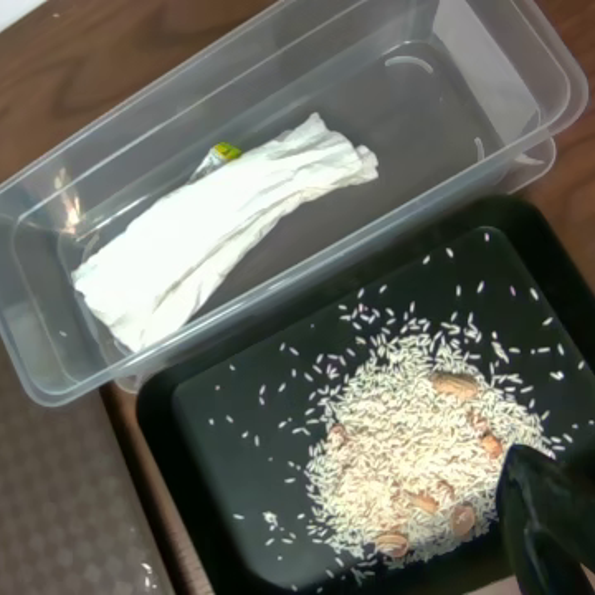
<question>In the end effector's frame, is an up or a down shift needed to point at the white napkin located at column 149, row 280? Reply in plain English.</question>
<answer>In the gripper's own frame, the vertical direction toward the white napkin located at column 149, row 280 is down.</answer>
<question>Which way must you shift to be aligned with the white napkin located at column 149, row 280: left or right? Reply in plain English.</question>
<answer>To reach the white napkin, the hand has to go left.</answer>
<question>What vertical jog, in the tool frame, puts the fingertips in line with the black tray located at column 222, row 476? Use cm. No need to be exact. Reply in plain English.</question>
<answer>The TCP, moving up or down in the gripper's own frame to center on the black tray located at column 222, row 476, needs to go 19 centimetres down.</answer>
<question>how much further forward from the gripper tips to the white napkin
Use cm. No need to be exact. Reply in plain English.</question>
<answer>The along-axis distance from the fingertips to the white napkin works out to 25 centimetres.</answer>
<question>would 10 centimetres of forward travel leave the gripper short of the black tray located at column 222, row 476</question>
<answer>Yes</answer>
